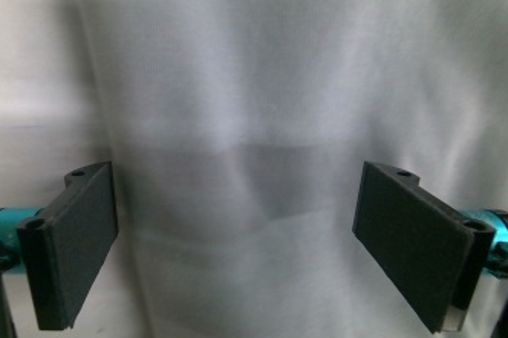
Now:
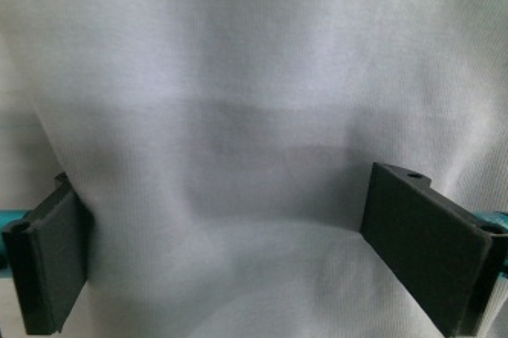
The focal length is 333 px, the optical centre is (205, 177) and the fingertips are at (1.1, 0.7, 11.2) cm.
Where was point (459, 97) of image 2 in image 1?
[452, 92]
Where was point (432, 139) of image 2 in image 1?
[435, 127]
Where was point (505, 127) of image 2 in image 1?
[488, 117]
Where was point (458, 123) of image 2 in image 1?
[453, 113]
